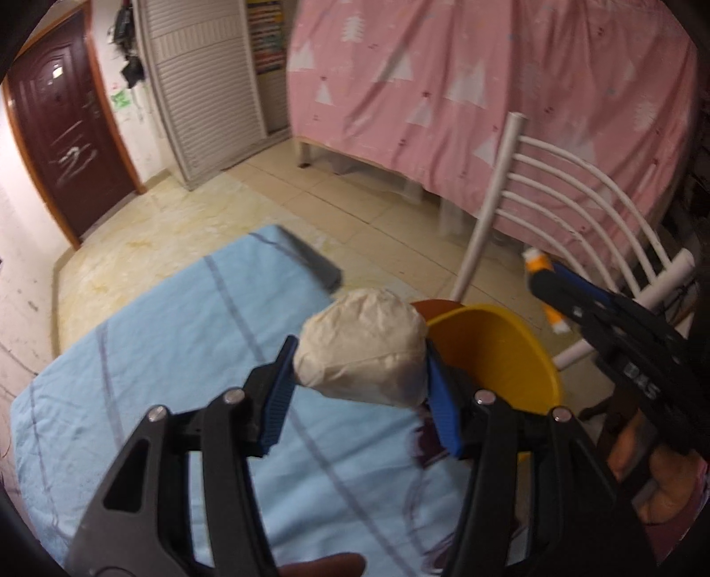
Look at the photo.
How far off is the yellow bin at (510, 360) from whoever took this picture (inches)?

13.8

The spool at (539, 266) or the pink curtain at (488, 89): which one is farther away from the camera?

pink curtain

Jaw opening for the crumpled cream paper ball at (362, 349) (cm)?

5.4

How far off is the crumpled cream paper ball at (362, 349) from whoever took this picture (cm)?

10.6

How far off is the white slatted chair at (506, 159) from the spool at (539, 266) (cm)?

32.0

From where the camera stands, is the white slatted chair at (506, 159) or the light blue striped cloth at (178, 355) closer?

light blue striped cloth

